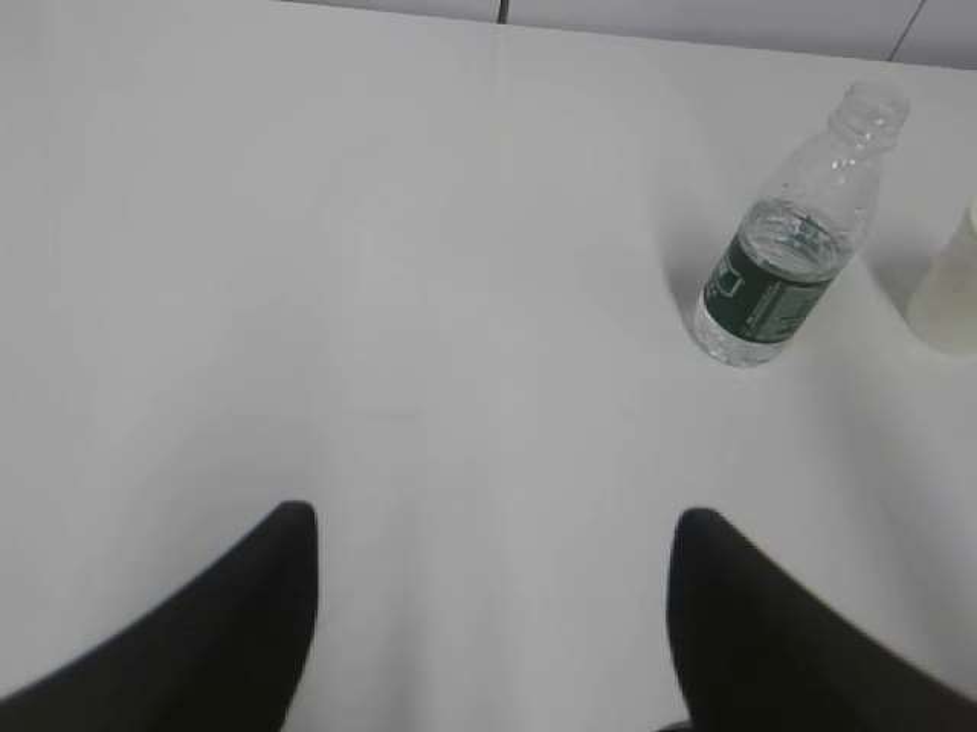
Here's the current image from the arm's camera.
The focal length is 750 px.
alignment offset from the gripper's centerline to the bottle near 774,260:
right by 137 mm, then down by 24 mm
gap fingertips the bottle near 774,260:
297 mm
